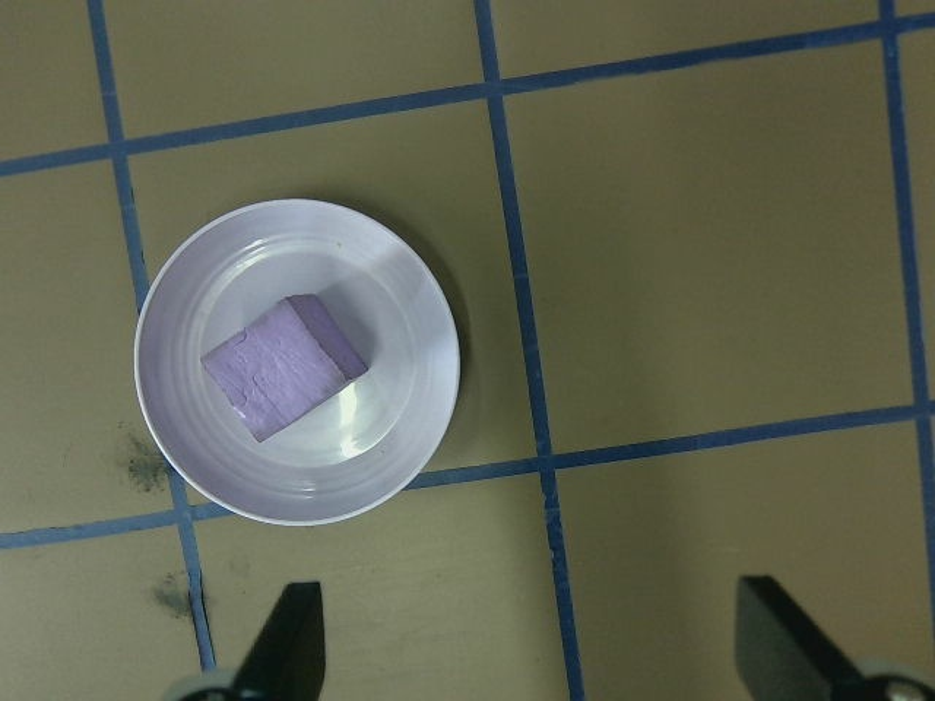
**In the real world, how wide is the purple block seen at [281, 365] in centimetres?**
7.8 centimetres

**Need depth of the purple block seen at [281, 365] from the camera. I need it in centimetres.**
39.2 centimetres

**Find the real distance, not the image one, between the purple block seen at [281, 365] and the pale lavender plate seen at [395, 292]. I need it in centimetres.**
8.3 centimetres

